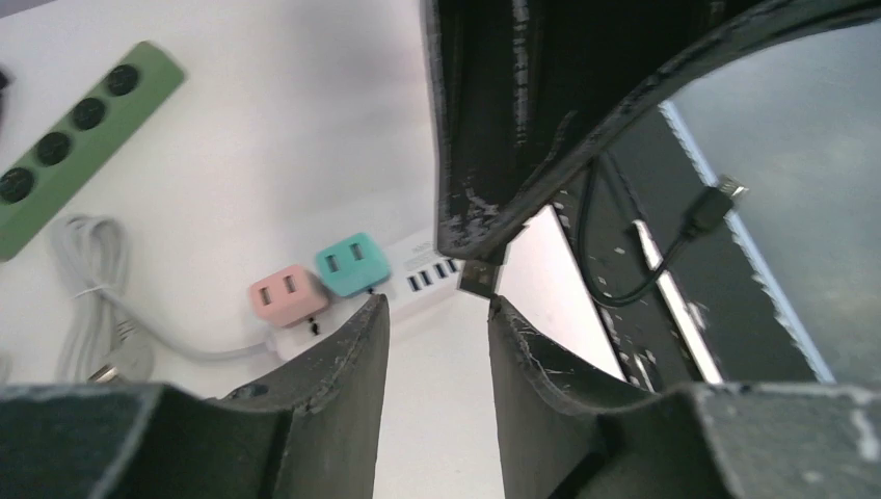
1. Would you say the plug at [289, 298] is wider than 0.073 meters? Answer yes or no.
no
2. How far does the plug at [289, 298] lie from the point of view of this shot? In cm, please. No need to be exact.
29 centimeters
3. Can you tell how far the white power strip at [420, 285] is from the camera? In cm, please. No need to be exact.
33 centimeters
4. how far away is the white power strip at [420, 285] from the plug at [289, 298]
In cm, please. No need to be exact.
9 centimeters
